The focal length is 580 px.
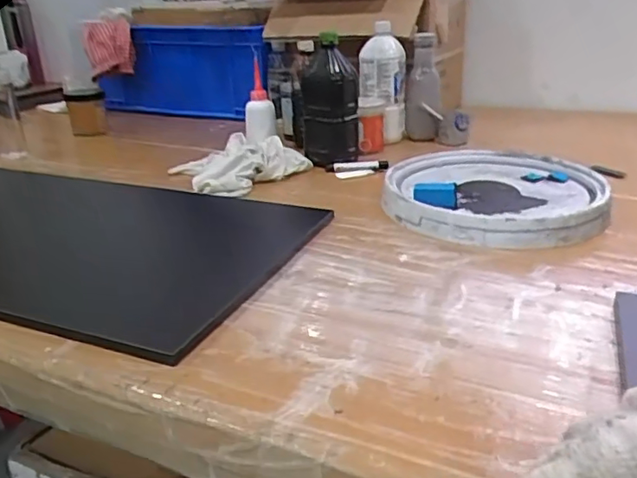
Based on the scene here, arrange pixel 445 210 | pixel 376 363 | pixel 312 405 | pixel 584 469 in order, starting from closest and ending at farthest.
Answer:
pixel 584 469
pixel 312 405
pixel 376 363
pixel 445 210

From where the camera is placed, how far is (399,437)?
0.406 meters

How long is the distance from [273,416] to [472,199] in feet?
1.587

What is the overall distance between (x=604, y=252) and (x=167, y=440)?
0.533 metres

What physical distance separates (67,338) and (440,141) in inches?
33.72

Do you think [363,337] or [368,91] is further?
[368,91]

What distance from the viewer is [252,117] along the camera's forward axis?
113.0 cm

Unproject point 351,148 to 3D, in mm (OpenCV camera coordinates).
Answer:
(60, -164, 1054)

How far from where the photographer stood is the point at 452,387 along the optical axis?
1.507 feet

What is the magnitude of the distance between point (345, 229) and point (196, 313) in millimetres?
377

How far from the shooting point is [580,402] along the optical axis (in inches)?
17.09

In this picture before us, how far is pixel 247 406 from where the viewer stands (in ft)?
1.459

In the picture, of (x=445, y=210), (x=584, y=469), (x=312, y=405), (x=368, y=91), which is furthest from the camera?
(x=368, y=91)

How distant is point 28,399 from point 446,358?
0.377 meters

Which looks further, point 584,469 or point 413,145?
point 413,145

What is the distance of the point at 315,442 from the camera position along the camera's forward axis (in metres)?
0.407

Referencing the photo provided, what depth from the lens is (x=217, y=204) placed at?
2.959 ft

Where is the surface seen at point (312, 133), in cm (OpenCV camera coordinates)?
(-1.2, -18.7, 103.2)

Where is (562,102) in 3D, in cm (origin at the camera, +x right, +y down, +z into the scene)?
(62.4, -34.9, 148.7)

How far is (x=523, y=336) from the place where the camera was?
52.4 centimetres

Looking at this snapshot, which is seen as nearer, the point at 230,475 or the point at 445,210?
the point at 230,475

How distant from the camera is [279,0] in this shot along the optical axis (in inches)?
53.74

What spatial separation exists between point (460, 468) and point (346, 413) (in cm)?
9.0
